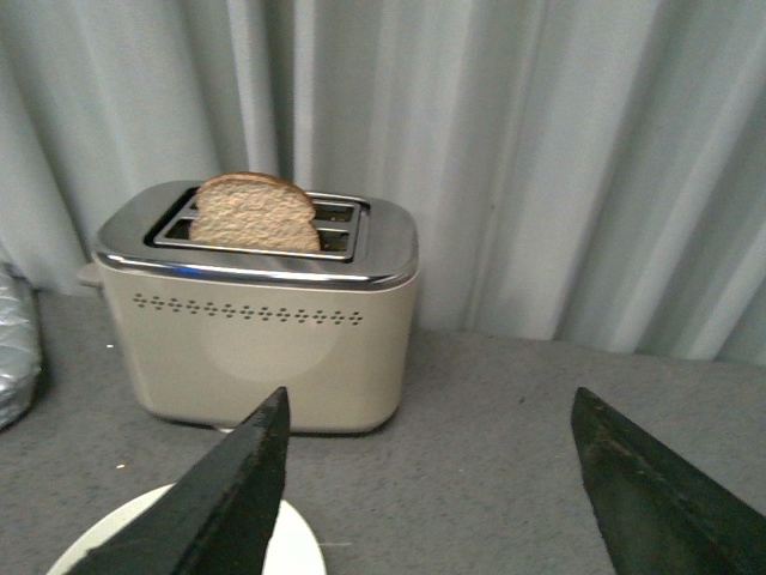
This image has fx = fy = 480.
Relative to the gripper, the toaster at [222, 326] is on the left.
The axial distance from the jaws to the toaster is 8.8 inches.
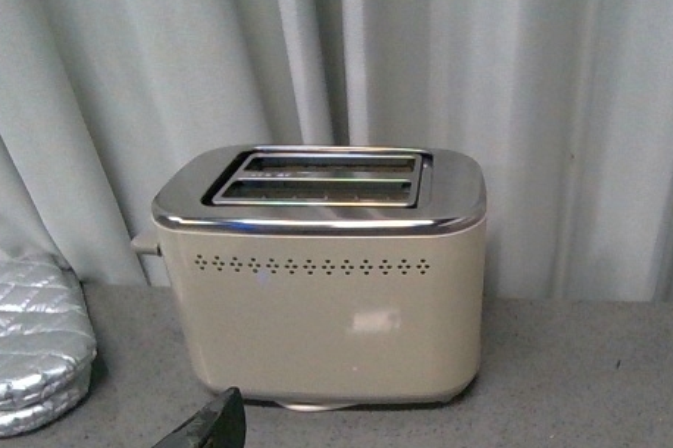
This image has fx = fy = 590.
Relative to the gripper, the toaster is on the left.
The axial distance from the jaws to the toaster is 11.2 inches.
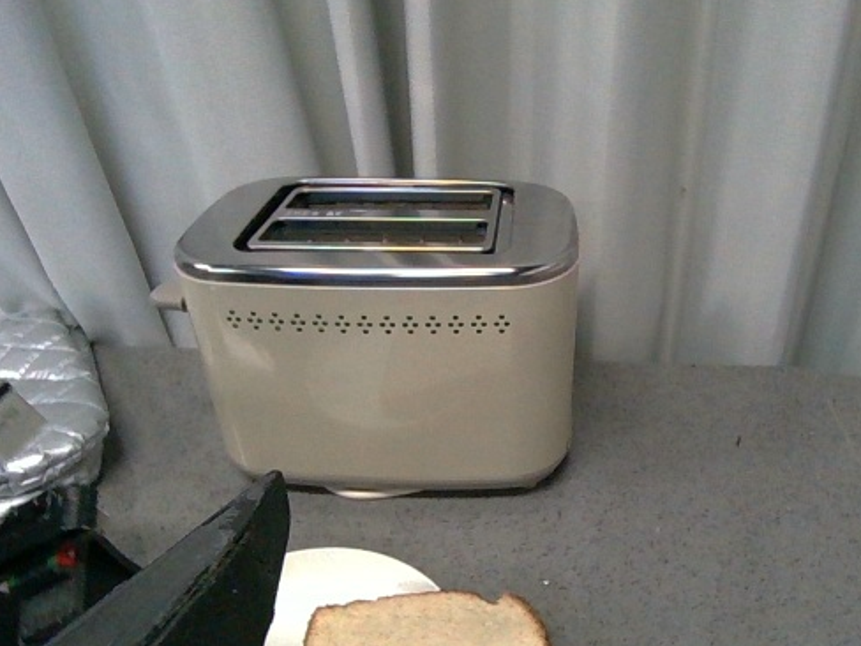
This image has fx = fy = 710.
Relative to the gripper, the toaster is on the left.
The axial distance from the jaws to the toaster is 11.2 inches.
